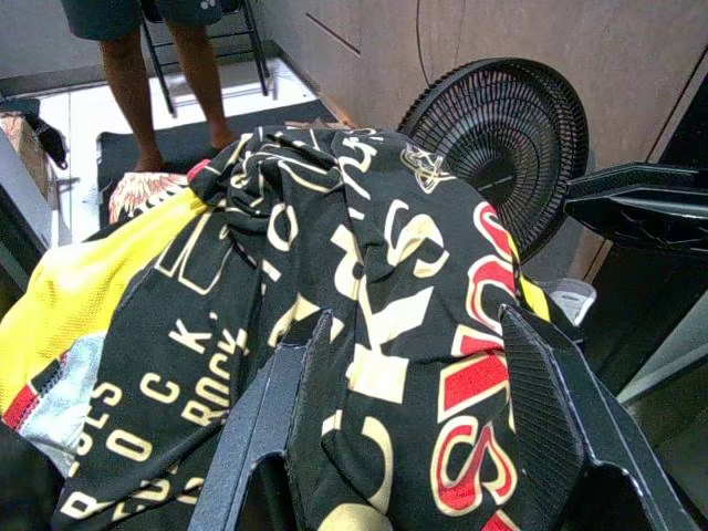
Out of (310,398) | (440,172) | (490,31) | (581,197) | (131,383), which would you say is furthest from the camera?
(490,31)

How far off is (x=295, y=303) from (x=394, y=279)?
0.174ft

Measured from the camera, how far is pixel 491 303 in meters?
0.25

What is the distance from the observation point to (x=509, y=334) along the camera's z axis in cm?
10.4

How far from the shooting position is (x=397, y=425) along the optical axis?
0.691 ft

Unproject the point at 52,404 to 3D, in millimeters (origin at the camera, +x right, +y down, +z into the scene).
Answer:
(-162, 72, 238)

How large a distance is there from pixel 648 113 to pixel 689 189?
575 millimetres

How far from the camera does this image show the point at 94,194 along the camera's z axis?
4.372 feet

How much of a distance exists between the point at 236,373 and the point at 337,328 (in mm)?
55

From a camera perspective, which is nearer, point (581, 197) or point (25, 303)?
point (581, 197)

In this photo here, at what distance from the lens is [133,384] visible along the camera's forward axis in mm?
240

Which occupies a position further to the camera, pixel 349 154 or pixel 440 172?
pixel 440 172

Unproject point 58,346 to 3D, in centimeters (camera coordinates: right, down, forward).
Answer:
(-16.9, 4.5, 25.3)

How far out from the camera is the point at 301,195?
0.804 feet

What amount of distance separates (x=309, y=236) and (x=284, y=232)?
0.01m

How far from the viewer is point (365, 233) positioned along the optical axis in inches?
9.70

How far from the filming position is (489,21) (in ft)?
2.77

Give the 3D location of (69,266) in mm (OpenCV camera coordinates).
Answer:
(-179, 0, 277)

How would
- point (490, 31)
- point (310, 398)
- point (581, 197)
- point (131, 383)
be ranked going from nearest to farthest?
point (310, 398), point (581, 197), point (131, 383), point (490, 31)

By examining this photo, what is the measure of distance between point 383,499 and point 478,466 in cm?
5.4

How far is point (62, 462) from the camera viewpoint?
0.23 meters

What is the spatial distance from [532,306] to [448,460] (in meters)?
0.15

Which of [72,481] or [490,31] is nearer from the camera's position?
[72,481]
